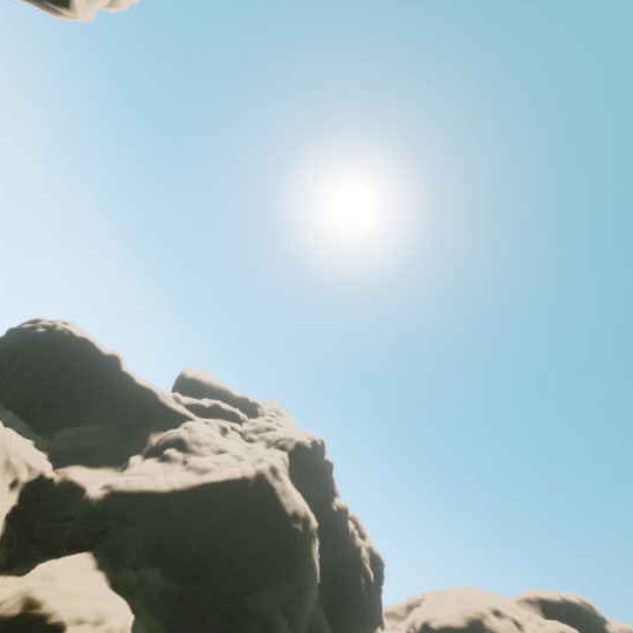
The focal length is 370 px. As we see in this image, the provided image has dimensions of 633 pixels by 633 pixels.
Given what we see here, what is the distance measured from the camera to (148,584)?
2979 centimetres

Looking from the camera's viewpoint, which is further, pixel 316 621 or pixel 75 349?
pixel 75 349

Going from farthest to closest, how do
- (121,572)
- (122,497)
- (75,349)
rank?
(75,349)
(122,497)
(121,572)

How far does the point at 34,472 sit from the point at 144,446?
11.6 m

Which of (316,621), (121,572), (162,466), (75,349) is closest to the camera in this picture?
(121,572)

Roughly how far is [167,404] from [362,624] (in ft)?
132

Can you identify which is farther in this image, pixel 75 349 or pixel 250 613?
pixel 75 349

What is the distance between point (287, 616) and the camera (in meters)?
39.9

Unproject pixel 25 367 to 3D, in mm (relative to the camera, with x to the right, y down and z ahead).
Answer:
(-35253, 6030, 46353)

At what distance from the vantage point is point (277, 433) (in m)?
54.8

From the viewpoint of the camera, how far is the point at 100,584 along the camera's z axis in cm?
2625

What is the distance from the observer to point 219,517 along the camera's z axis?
36927mm

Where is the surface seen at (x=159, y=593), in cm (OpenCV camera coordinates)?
(-1216, 2137, 3057)

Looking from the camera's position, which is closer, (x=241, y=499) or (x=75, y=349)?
(x=241, y=499)

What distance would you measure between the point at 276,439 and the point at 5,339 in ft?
120

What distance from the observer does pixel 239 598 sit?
34785 millimetres

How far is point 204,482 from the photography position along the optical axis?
37.3 meters

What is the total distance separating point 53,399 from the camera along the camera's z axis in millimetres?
45524

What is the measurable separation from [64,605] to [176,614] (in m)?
10.9

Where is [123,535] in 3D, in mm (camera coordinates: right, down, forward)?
(-15137, 17017, 30684)

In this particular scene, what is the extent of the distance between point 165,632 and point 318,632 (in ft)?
78.5

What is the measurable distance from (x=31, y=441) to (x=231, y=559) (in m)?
20.8

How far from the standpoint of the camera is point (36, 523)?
30.1m
